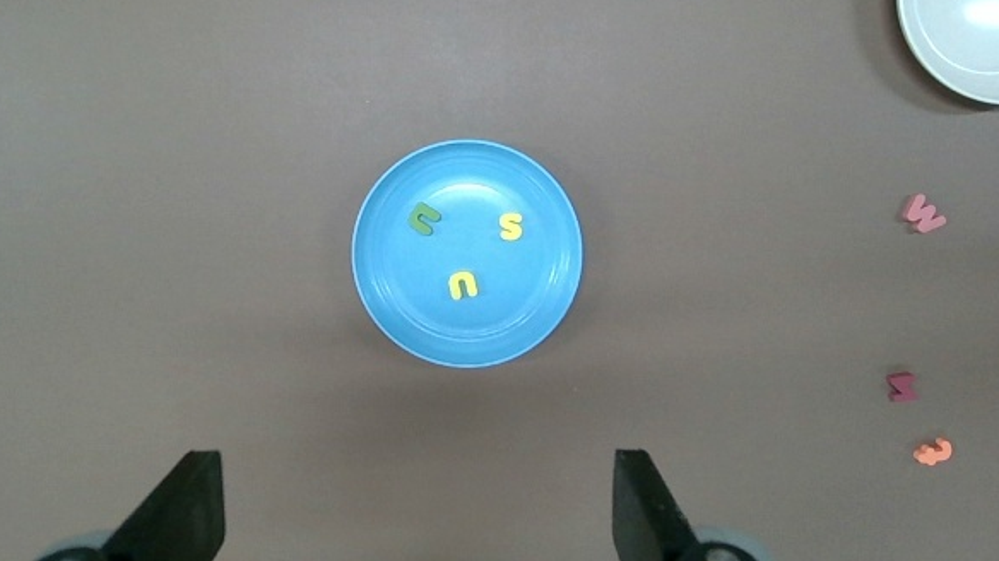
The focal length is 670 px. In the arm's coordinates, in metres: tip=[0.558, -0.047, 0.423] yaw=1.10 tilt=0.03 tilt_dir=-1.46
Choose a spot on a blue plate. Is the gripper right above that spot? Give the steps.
Blue plate: at (466, 248)
Where the gripper would land: (462, 235)
Error right in the picture ≈ 0.002 m
Error up in the picture ≈ -0.011 m
Picture right, in the arm's axes = (cos(yaw), sin(yaw)) = (cos(1.10), sin(1.10)) = (0.454, 0.891)
Picture up, in the arm's axes = (-sin(yaw), cos(yaw)) = (-0.891, 0.454)
Move = error right · picture right + error up · picture up = 0.002 · (0.454, 0.891) + (-0.011) · (-0.891, 0.454) = (0.011, -0.003) m
Goal = tip + move = (0.558, -0.047) + (0.011, -0.003) = (0.569, -0.050) m
Distance to move = √(0.011² + (-0.003)²) = 0.011 m
Lined up (within 0.02 m)? 0.011 < 0.02, so yes
